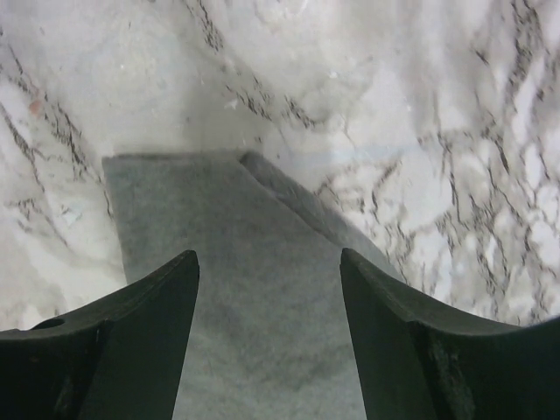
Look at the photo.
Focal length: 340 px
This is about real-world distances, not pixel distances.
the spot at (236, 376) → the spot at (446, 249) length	13.8 centimeters
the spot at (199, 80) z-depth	14.7 centimeters
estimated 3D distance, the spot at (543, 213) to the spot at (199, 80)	18.8 centimeters
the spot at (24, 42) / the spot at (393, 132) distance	16.1 centimeters
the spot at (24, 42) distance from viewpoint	13.7 centimeters
